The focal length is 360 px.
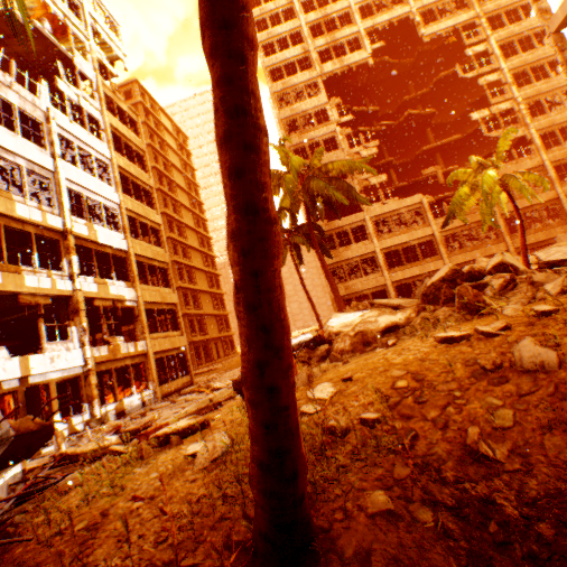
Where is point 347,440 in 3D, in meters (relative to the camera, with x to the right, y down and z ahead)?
(0.74, 1.83, 4.36)

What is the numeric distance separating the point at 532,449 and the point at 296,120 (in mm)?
36457

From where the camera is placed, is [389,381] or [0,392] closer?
[389,381]

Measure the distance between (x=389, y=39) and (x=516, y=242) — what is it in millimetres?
24225

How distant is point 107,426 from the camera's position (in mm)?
10366

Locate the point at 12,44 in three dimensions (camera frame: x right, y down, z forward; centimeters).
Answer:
(-1505, -1330, 1857)

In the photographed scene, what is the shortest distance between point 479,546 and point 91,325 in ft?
91.6

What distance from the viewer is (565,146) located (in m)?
29.9

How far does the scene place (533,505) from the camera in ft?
10.6

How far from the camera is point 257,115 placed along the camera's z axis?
2380 millimetres

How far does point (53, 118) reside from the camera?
1675cm

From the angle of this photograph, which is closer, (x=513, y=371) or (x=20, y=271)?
(x=513, y=371)

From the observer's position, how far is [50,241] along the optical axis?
15.9m

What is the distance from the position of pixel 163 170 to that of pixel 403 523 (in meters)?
46.2

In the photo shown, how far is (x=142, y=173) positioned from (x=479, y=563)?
27.5 meters

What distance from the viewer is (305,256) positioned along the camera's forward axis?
256 ft

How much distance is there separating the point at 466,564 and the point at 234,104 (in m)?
3.76

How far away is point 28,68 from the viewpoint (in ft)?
67.3

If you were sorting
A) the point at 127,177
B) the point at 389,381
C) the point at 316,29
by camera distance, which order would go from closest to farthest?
1. the point at 389,381
2. the point at 127,177
3. the point at 316,29

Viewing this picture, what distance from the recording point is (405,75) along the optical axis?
38049 millimetres

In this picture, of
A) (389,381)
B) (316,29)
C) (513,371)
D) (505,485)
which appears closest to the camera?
(505,485)

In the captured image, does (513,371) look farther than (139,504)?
Yes

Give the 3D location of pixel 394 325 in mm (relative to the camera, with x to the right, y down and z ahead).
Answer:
(2882, 1064, 9536)
